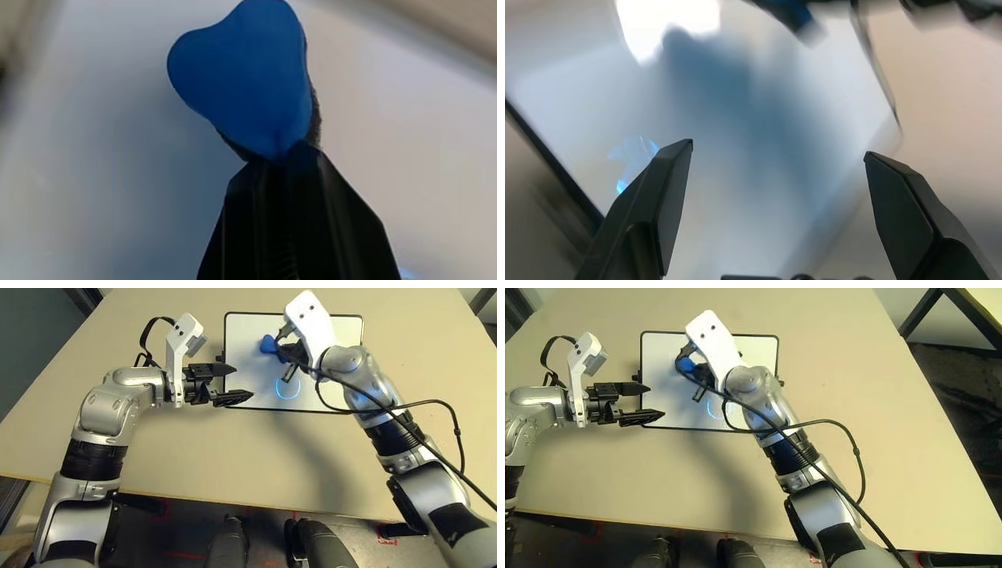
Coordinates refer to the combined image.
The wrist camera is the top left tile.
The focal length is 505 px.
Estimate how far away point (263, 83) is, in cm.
12.6
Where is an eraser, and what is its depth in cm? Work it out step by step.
Position in the image: (245, 70)
Edges: (200, 114), (305, 53)
Apparent size = √((305 − 200)² + (114 − 53)²) = 121 px
Physical size ≈ 3.1 cm
Distance = focal length × physical size ÷ apparent size = 505 × 3.1 ÷ 121 = 12.9 cm
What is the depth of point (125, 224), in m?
0.228
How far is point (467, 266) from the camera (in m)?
0.194
